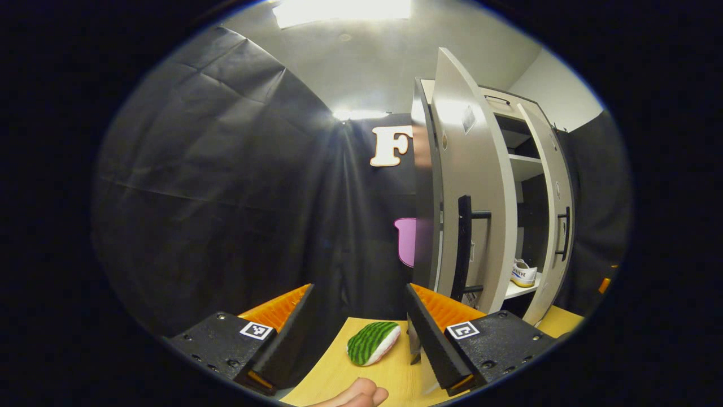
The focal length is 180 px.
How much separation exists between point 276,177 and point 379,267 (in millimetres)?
720

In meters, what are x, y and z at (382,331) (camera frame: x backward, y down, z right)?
(-0.457, 0.479, 0.070)

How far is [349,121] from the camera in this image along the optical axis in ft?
3.357

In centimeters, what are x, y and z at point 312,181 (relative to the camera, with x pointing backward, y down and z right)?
(-75.4, -11.3, -21.2)

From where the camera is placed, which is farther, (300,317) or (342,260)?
(342,260)

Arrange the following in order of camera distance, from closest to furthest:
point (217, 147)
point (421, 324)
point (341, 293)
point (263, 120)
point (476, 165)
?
point (421, 324)
point (476, 165)
point (217, 147)
point (263, 120)
point (341, 293)

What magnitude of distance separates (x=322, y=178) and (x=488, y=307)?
83.6 cm

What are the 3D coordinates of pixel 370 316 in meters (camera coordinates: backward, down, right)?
(-0.885, 0.755, 0.058)

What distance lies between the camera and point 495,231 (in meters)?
0.145

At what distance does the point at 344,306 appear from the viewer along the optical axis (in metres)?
0.884

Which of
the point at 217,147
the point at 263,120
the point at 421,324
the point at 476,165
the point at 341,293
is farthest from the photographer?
the point at 341,293

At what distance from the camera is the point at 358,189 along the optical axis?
974 mm

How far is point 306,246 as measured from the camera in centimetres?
70.9

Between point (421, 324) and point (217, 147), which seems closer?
point (421, 324)

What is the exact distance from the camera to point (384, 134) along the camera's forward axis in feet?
3.181

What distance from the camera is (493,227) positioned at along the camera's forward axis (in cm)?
15.0

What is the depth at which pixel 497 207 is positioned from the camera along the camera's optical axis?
144mm

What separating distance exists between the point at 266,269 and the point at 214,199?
30.5 cm

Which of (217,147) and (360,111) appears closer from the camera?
(217,147)

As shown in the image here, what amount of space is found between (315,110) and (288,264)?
78.2cm

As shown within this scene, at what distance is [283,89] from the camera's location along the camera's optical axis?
50.7cm

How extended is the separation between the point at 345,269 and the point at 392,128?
3.144ft

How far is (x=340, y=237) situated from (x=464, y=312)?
91.3cm
